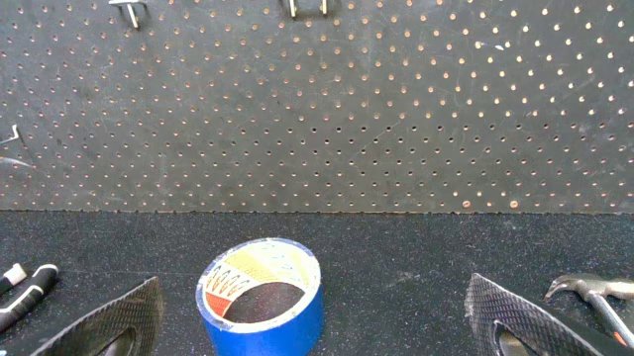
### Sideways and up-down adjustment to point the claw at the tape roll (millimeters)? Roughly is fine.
54 left, 153 down

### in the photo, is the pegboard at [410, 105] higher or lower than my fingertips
higher

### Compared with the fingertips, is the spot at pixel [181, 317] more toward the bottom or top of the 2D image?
bottom

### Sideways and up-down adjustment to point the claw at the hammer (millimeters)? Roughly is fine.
221 right, 126 down

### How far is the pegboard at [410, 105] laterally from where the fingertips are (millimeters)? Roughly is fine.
89 right

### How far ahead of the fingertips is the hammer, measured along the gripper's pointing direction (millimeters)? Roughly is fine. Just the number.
122

